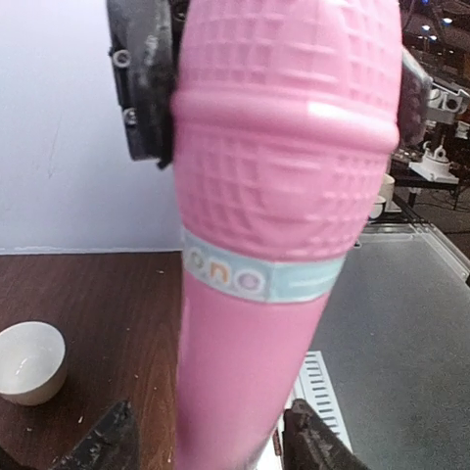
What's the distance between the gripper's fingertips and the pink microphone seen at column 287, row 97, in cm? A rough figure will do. approx. 9 centimetres
